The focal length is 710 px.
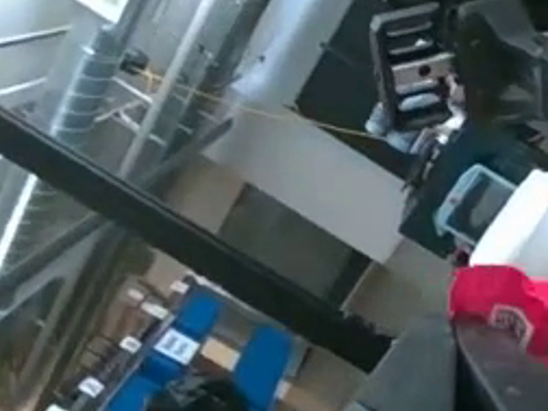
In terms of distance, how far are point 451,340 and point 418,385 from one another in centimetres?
1.6

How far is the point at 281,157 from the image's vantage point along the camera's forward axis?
517.7 cm

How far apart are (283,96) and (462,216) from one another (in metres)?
2.53

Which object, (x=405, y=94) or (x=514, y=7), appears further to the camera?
(x=405, y=94)

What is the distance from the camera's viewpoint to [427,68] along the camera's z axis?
0.32 meters

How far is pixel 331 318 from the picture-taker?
73.4 cm

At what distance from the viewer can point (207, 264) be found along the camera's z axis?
2.443ft

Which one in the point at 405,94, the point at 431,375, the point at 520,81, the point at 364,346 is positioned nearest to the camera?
the point at 431,375

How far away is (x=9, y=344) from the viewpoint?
4.77m

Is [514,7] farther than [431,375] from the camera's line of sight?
Yes

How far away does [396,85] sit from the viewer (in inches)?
12.93

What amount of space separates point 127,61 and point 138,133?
477mm

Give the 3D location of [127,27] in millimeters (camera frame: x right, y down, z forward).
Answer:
(-856, -1073, 4453)

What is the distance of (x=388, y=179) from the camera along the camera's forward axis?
4989mm

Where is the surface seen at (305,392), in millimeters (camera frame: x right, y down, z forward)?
(223, 1234, 4638)

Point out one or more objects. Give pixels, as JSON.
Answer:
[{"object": "bar", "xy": [507, 307]}]

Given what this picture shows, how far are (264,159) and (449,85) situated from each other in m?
4.90

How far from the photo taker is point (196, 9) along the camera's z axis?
4.73 meters
